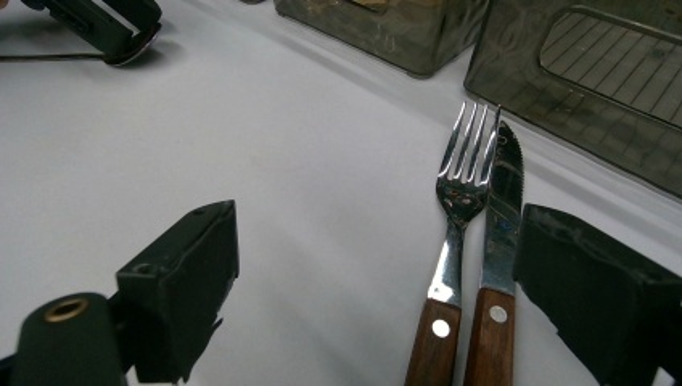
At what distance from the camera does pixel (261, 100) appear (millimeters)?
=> 213 millimetres
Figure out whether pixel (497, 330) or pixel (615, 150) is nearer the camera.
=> pixel (497, 330)
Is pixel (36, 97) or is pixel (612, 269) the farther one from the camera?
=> pixel (36, 97)
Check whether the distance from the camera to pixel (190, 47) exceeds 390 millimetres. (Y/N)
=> N
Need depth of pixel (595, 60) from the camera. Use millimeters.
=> 231 millimetres
